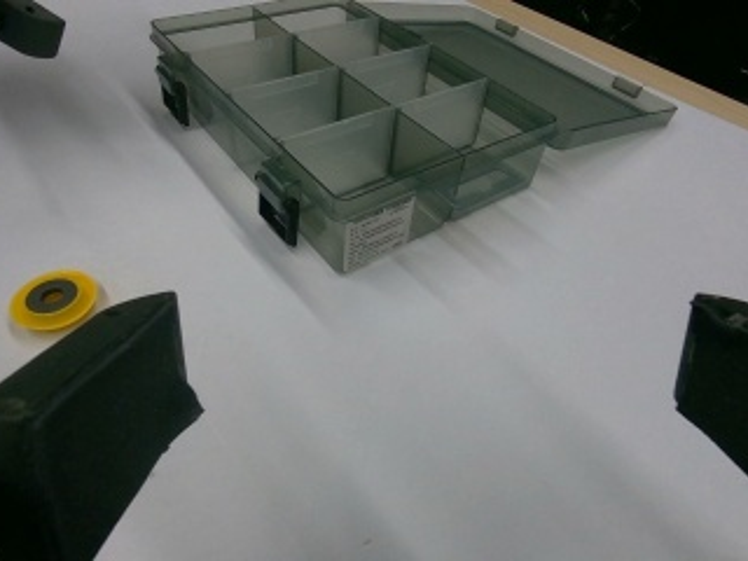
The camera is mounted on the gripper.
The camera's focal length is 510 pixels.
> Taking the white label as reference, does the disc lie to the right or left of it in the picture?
Left
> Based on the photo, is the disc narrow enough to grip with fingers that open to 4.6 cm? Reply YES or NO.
YES
